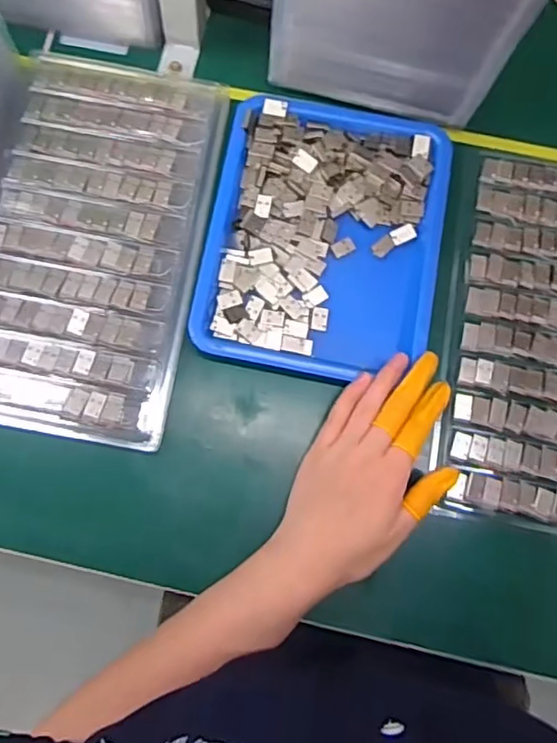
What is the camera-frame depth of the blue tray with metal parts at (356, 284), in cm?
46.0
